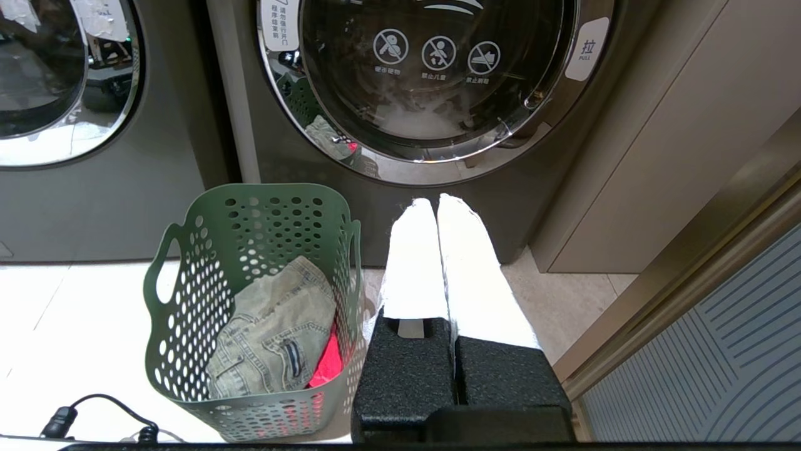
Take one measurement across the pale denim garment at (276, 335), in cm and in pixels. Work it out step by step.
Real size ≈ 19.1 cm
Edges: (233, 316), (320, 355)
Apparent size = √((320 - 233)² + (355 - 316)²) = 95 px
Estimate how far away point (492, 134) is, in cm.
79.1
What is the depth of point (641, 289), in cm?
64.2
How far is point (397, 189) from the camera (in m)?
0.862
